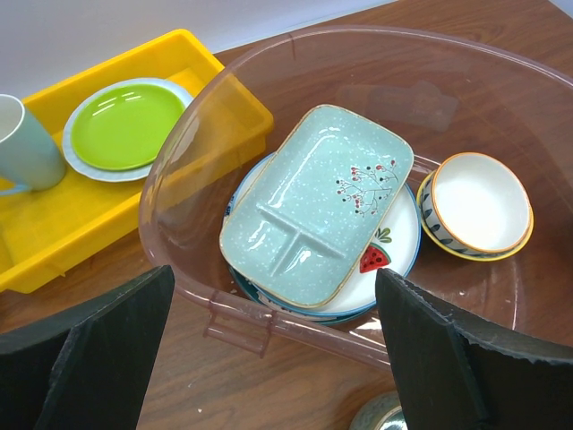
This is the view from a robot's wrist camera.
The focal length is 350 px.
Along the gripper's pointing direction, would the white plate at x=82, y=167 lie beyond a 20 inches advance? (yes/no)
no
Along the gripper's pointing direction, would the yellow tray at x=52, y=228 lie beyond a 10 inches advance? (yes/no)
no
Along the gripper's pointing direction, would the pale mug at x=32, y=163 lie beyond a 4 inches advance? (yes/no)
yes
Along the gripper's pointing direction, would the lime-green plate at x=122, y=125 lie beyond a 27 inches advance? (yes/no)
no
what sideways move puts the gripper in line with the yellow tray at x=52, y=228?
left: 11.6 inches
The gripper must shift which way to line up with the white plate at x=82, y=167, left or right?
left
